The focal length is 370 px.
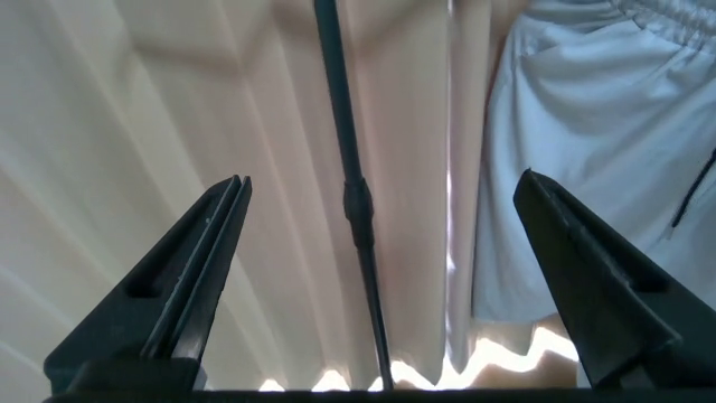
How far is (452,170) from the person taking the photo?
615mm

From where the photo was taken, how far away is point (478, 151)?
1.892ft

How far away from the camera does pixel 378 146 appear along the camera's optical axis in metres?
0.64

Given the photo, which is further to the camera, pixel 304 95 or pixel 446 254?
pixel 446 254

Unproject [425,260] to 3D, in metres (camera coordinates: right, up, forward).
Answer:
(0.150, -0.123, 0.767)

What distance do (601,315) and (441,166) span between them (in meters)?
0.51

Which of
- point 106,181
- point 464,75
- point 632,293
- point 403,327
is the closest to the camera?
point 632,293

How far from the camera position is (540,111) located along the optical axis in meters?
0.51

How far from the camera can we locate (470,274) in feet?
2.58

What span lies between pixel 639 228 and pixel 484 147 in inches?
9.19

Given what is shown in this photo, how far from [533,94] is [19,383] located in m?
1.34

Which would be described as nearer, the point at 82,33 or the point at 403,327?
the point at 82,33

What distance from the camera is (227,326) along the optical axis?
3.032 ft

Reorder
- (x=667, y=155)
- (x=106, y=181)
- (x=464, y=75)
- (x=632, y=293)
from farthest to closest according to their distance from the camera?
(x=106, y=181) > (x=464, y=75) > (x=667, y=155) > (x=632, y=293)

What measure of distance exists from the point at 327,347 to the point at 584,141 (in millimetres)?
833

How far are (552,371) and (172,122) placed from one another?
44.27 inches

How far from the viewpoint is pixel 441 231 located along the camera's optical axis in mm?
694

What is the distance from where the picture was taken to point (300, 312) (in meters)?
0.88

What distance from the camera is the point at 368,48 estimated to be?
0.53m

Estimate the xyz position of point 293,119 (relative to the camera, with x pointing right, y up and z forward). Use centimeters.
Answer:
(-8.6, 11.8, 52.9)

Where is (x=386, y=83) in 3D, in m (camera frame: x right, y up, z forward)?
(0.049, 0.177, 0.553)

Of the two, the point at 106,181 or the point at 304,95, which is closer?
the point at 304,95

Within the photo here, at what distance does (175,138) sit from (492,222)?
536mm
